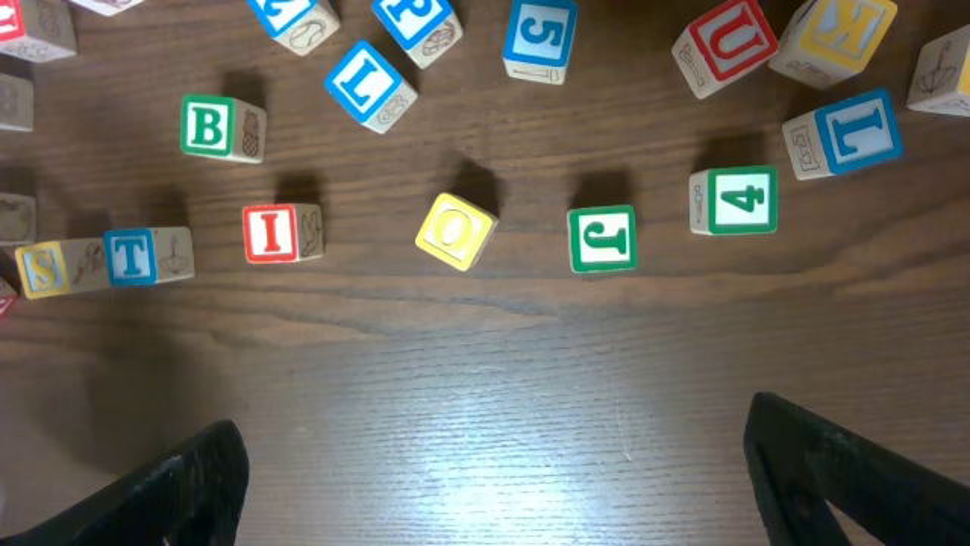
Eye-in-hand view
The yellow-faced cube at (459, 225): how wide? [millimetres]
30 mm
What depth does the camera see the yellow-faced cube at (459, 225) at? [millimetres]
239 mm
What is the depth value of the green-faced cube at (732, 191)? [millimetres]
222 mm
